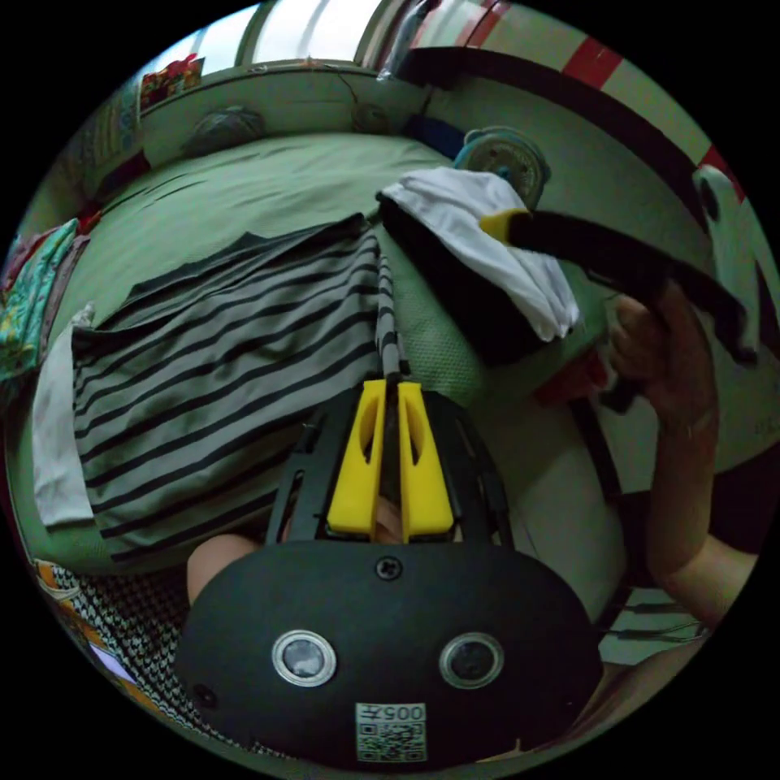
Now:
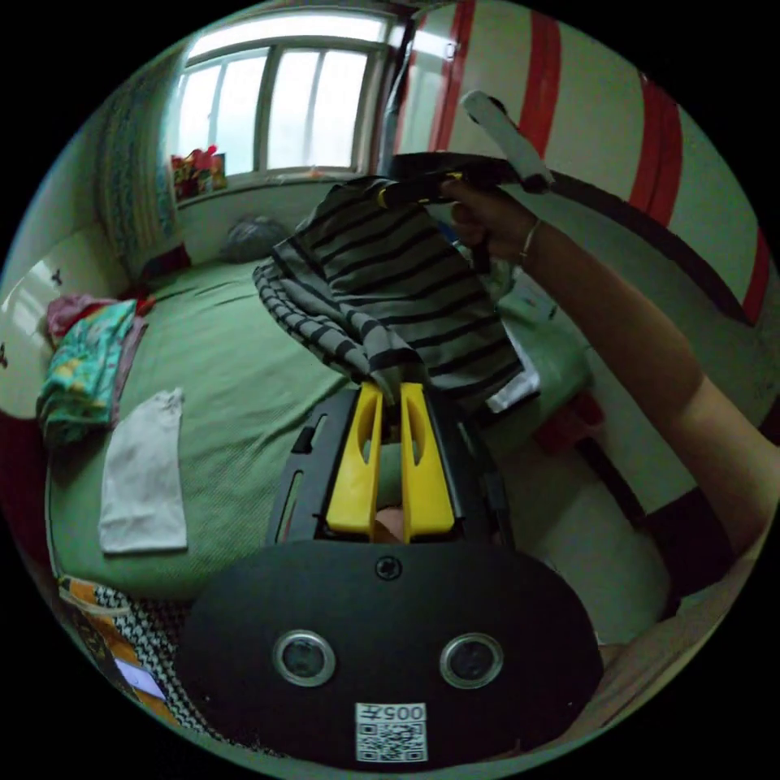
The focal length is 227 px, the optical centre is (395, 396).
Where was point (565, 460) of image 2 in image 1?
[555, 415]
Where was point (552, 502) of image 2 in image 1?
[536, 458]
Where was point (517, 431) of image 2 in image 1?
[535, 374]
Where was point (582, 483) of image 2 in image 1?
[568, 444]
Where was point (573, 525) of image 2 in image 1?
[552, 487]
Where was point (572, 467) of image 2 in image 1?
[561, 424]
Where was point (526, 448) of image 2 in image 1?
[518, 393]
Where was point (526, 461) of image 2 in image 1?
[516, 408]
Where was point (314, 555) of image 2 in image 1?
on the gripper
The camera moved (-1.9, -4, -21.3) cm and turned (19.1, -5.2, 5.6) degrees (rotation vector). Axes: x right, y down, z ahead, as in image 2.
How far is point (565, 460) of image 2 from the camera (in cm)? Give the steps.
Same point in image 1: (555, 415)
Lens distortion: too large to triangulate
Estimated depth ~ 119.0 cm
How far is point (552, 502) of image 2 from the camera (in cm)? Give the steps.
Same point in image 1: (536, 458)
Lens distortion: too large to triangulate
Estimated depth ~ 102.2 cm
